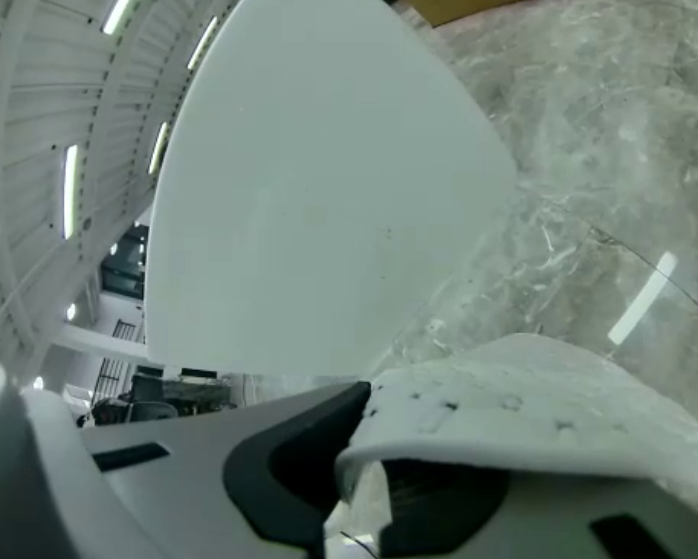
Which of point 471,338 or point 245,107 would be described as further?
point 471,338

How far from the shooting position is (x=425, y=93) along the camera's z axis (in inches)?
10.56

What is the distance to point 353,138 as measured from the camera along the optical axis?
0.930 ft

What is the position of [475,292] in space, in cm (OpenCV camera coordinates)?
(27.4, 3.0, 45.8)

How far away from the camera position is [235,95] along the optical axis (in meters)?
0.212

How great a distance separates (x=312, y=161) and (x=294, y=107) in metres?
0.071

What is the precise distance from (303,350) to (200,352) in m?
0.219

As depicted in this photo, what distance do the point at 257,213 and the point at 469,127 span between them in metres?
0.372

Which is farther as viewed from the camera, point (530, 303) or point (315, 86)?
point (530, 303)

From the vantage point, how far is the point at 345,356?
0.600 metres

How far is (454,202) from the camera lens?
0.398 metres

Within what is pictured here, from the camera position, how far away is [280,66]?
205mm

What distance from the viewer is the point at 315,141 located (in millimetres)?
273

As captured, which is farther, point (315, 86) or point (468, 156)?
point (468, 156)

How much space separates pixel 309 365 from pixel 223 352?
0.212m

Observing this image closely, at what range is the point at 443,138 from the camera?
0.318 m

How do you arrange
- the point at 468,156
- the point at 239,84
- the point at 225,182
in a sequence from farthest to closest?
1. the point at 468,156
2. the point at 225,182
3. the point at 239,84

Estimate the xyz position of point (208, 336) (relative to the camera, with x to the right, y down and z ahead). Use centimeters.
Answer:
(-27.1, 11.0, 41.3)

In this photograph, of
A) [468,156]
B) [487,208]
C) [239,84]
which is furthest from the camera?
[487,208]

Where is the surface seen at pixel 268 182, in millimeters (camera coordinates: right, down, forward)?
(-108, -126, 286)

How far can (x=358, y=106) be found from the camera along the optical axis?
0.850 feet

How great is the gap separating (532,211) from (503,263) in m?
0.128

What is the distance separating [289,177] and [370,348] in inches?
18.75
